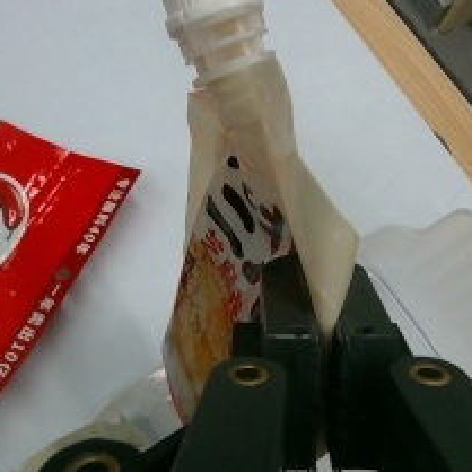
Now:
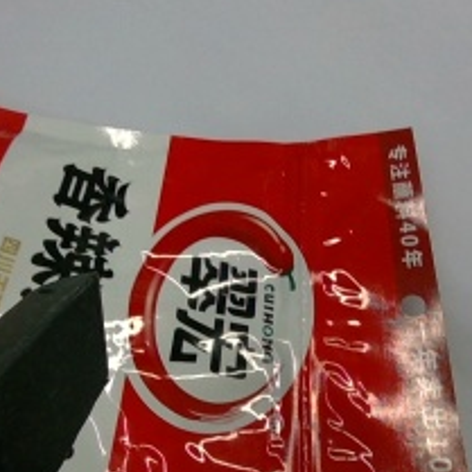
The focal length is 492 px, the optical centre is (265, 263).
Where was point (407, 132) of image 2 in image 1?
[137, 172]
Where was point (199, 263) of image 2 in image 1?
out of view
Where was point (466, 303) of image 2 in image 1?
[123, 290]
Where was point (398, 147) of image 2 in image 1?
[125, 180]
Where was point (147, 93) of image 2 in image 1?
[5, 85]
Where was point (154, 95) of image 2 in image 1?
[9, 88]
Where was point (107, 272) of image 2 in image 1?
out of view
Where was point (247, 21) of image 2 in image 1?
[111, 56]
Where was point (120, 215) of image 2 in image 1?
out of view
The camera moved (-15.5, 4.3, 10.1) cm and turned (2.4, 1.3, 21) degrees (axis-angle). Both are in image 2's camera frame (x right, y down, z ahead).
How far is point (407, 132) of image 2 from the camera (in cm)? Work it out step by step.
Same point in image 1: (137, 172)
Lens distortion: small
With the camera's turn undone = (137, 172) rotated by (-2.4, -1.3, -21) degrees = (105, 246)
Disparity in x = 105 − 407 = -302 px
Pixels from centre = 105 − 265 = -160 px
Depth = (focal length × move right − pixels from centre × move ahead) / disparity = (492 × (-15.5) − (-160) × 10.1) / (-302) = (-7626 − (-1616)) / (-302) = -6010 / (-302) = 19.9 cm
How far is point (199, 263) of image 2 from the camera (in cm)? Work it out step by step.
Same point in image 1: out of view, so can't triangulate
Depth ≈ 17.8 cm
